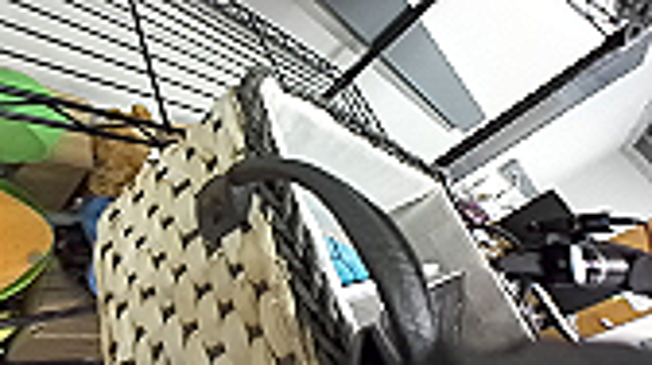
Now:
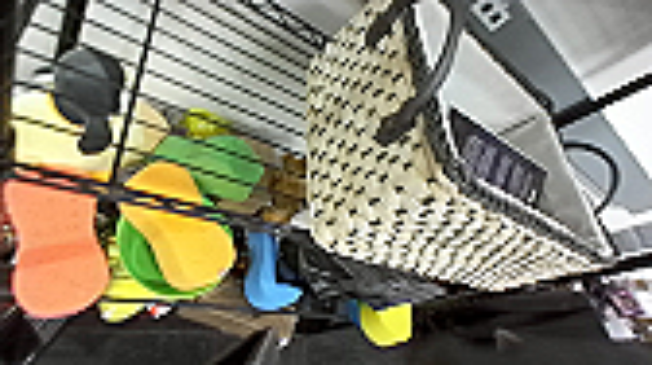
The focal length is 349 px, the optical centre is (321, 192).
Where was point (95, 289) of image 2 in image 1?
out of view
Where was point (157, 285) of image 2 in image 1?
out of view
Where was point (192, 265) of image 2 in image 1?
out of view
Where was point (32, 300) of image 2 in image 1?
out of view
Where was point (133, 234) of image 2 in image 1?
out of view
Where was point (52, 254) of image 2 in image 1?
out of view
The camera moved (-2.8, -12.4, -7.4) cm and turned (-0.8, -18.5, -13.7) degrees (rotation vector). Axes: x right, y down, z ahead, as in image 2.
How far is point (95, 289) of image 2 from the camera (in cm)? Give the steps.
Match in image 1: out of view, so can't triangulate
Depth ~ 51.1 cm
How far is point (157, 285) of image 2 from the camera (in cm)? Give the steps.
Match in image 1: out of view, so can't triangulate
Depth ~ 60.1 cm
